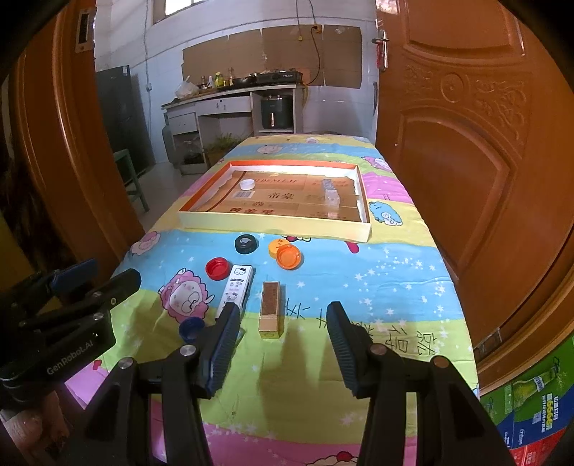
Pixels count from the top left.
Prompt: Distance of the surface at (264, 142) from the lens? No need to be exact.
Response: Somewhere near 29 inches.

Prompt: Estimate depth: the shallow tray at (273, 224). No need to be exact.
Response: Maybe 12 inches.

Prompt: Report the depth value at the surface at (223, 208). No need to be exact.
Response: Around 15 inches.

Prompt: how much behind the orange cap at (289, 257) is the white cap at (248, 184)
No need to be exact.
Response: It's 6 inches deeper.

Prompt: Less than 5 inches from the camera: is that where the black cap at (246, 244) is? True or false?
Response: False

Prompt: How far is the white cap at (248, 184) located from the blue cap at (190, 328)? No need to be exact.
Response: Just about 12 inches.

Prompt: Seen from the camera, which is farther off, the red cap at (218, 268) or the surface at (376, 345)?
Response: The red cap at (218, 268) is further away.

